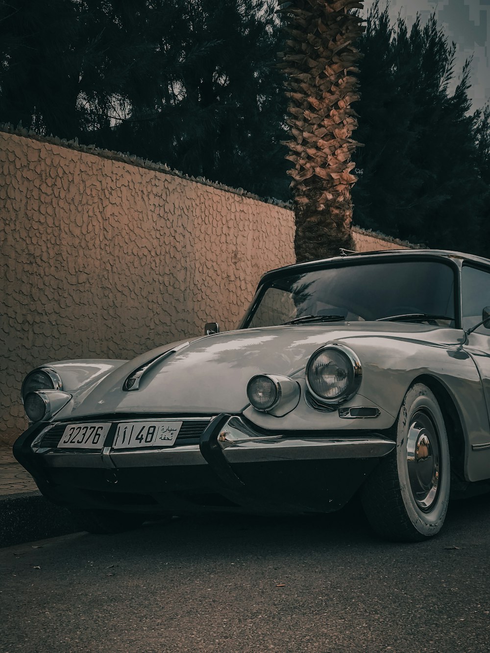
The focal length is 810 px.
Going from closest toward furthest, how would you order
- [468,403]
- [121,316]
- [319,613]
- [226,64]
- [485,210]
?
[319,613] < [468,403] < [121,316] < [226,64] < [485,210]

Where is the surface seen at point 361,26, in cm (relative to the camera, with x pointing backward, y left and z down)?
(-945, -136, -351)

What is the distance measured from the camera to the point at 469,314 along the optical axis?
447cm

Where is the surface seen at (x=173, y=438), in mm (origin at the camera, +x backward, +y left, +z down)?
(-3389, 301, 469)

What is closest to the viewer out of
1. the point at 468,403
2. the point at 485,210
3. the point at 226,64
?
the point at 468,403

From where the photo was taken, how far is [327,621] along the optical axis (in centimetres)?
249

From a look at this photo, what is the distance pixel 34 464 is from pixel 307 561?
1.35 m

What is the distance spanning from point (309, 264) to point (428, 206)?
21.3 m

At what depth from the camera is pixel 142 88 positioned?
15.8 m

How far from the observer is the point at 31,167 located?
7.30 m

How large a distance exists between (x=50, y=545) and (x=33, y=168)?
168 inches

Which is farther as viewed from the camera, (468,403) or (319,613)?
(468,403)

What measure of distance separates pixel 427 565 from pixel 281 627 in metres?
0.92

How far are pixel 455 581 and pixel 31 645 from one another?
149 cm

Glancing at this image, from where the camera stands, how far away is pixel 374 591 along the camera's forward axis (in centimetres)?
280

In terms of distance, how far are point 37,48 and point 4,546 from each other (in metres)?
10.8

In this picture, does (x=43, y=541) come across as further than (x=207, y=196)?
No

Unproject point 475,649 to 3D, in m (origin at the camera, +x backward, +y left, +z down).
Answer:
(-2.22, -0.63, 0.89)

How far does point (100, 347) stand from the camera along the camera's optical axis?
7.94 meters

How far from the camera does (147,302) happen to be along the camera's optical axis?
28.2ft

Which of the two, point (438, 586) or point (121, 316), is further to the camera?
point (121, 316)

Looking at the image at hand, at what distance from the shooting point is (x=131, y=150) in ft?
53.0

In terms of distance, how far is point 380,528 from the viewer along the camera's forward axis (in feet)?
11.5
